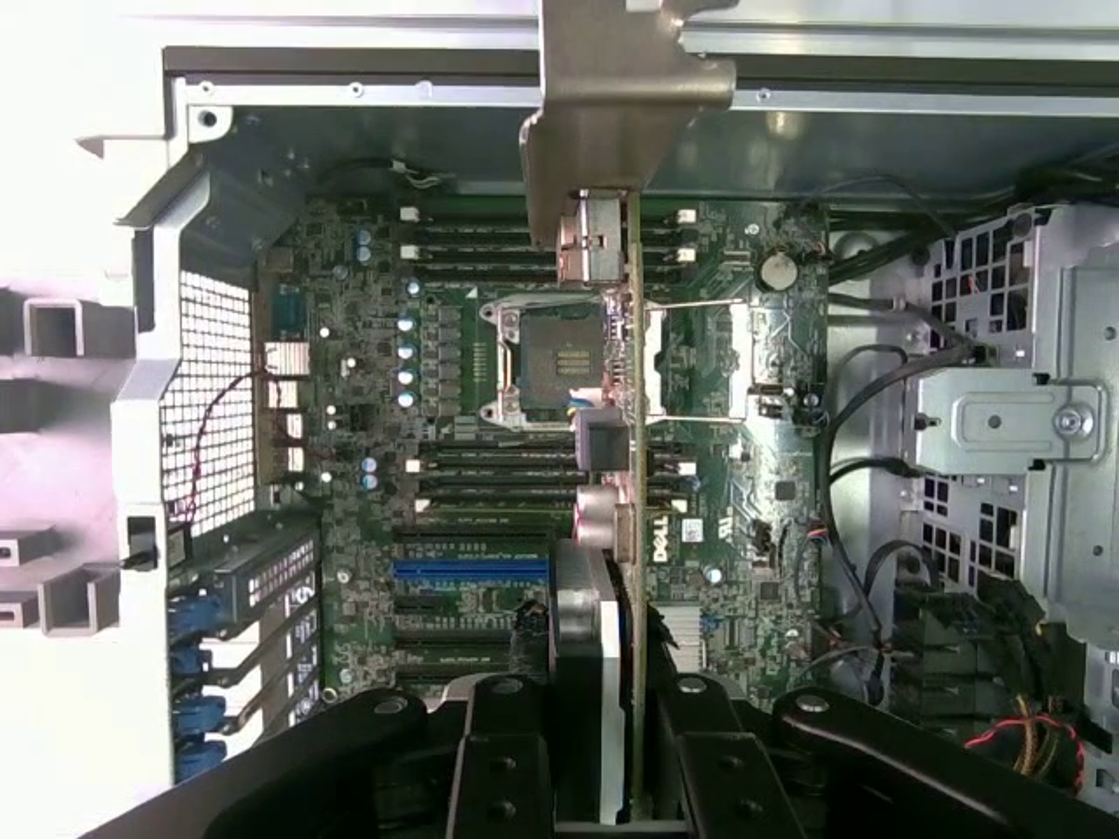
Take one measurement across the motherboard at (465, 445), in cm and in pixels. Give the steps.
Actual span ~ 29.4 cm
Edges: (278, 442), (811, 453)
Apparent span = sqrt((811 - 278)**2 + (453 - 442)**2) = 533 px
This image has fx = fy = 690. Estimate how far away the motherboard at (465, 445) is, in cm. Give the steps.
Depth = focal length * actual span / apparent span = 690 * 29.4 / 533 = 38.1 cm
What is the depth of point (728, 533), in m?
0.390
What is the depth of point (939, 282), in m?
0.381
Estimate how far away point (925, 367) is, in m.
0.318
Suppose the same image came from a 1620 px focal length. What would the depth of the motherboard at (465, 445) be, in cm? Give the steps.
Depth = focal length * actual span / apparent span = 1620 * 29.4 / 533 = 89.4 cm
